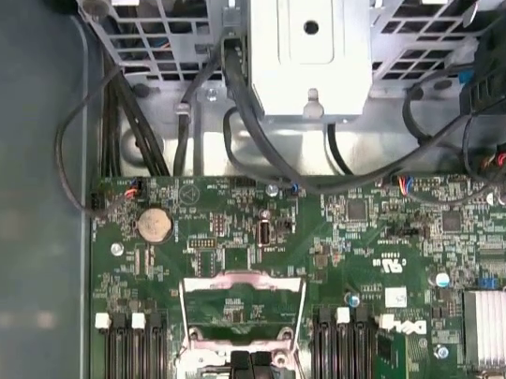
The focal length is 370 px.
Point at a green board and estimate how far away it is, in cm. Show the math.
Location: (368, 243)
Opposite edges: (91, 298), (462, 305)
Span in the image = √((462 - 91)² + (305 - 298)²) = 371 px
Physical span ≈ 22.4 cm
Distance = focal length · physical span / span in the image = 370 · 22.4 / 371 = 22.3 cm
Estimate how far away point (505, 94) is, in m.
0.157
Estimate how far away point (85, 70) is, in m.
0.223
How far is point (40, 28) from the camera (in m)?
0.171
